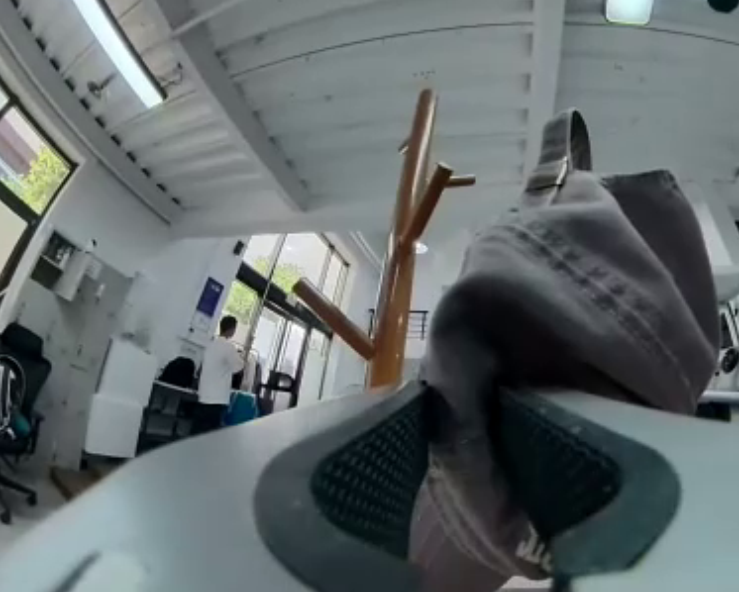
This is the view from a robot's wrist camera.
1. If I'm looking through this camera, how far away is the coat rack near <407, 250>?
0.29 metres
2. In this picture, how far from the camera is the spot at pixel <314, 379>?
6.85 metres
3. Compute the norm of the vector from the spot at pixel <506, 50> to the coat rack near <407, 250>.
1.58 metres
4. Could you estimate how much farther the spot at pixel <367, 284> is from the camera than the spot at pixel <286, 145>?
5.69 metres
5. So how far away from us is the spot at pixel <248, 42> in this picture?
1.40 metres
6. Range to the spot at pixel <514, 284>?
0.09 metres
